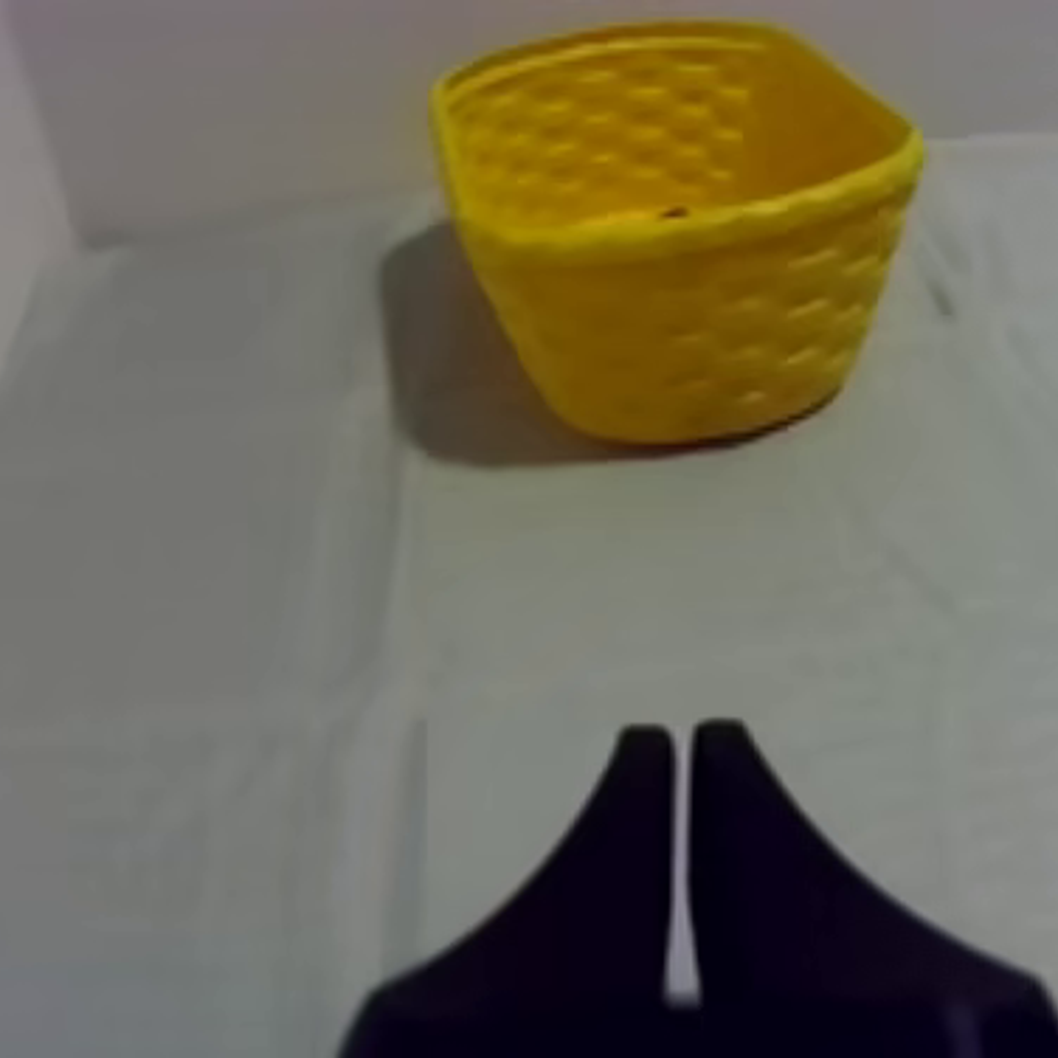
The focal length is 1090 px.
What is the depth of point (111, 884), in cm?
31.9
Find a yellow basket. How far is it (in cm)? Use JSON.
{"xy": [682, 170], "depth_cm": 58.4}
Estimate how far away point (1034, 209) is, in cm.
59.0
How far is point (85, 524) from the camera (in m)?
0.453
